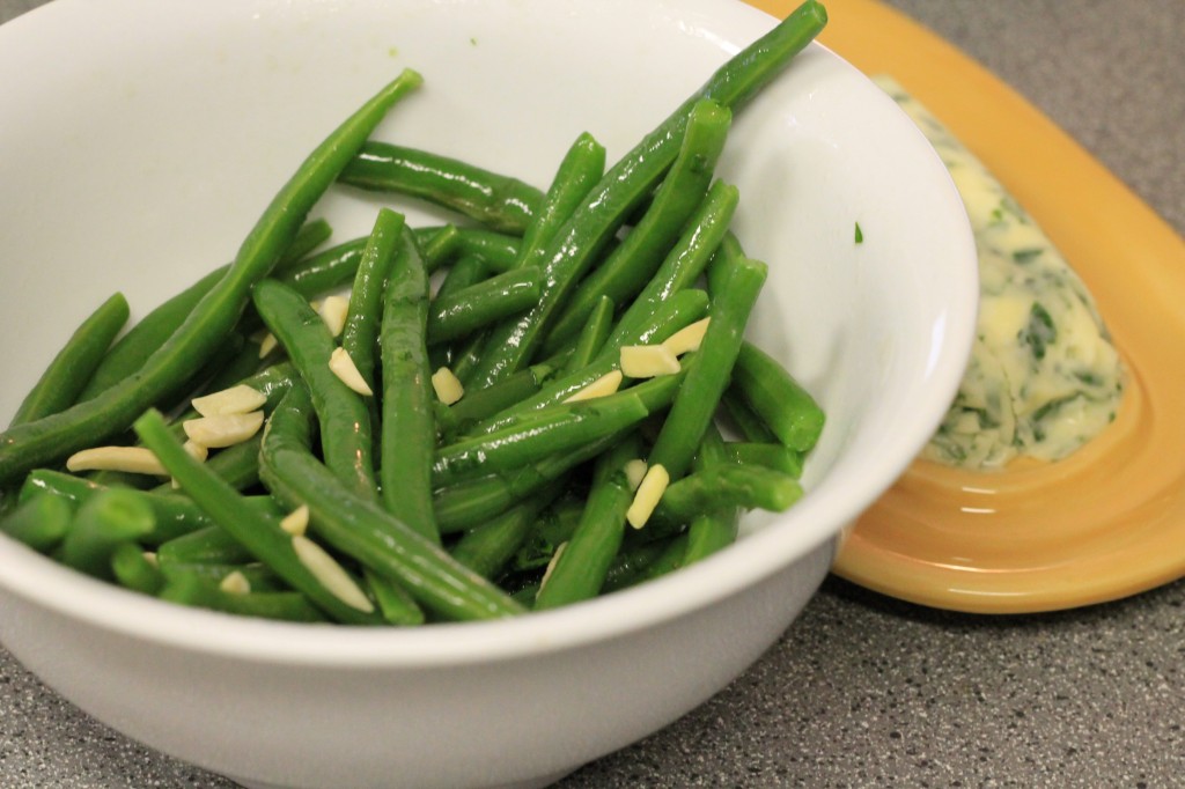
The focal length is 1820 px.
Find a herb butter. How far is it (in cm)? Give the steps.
Location: (1021, 333)
Opposite edges: (889, 78), (1052, 457)
Apparent size = √((1052 − 889)² + (457 − 78)²) = 413 px
True size ≈ 10.1 cm
Distance = focal length × true size / apparent size = 1820 × 10.1 / 413 = 44.5 cm
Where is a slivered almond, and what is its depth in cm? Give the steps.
Location: (116, 461)
Opposite edges: (67, 458), (163, 466)
Apparent size = √((163 − 67)² + (466 − 458)²) = 96 px
True size ≈ 1.8 cm
Distance = focal length × true size / apparent size = 1820 × 1.8 / 96 = 34.1 cm
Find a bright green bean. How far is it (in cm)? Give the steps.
Location: (407, 397)
Opposite edges: (405, 234), (410, 528)
Apparent size = √((410 − 405)² + (528 − 234)²) = 294 px
True size ≈ 5.5 cm
Distance = focal length × true size / apparent size = 1820 × 5.5 / 294 = 34.0 cm
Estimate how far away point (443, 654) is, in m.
0.270
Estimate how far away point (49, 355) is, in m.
0.382
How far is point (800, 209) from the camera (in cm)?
37.6
